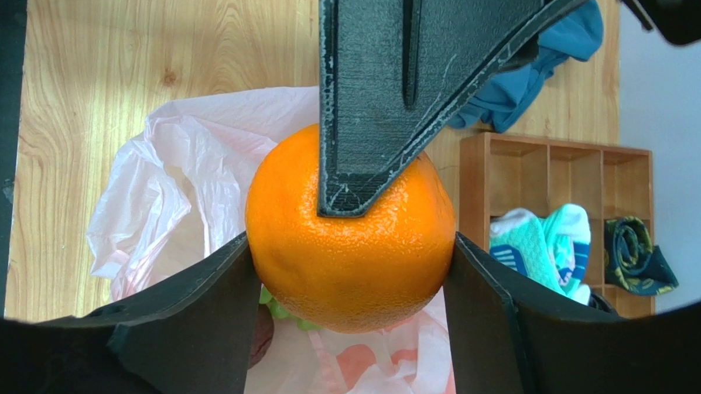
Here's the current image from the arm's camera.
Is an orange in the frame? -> Yes.
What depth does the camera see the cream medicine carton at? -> Cream medicine carton not found.
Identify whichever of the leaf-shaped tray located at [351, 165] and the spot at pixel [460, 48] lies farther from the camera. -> Leaf-shaped tray not found.
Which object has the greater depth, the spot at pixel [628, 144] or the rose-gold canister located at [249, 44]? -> No rose-gold canister in view.
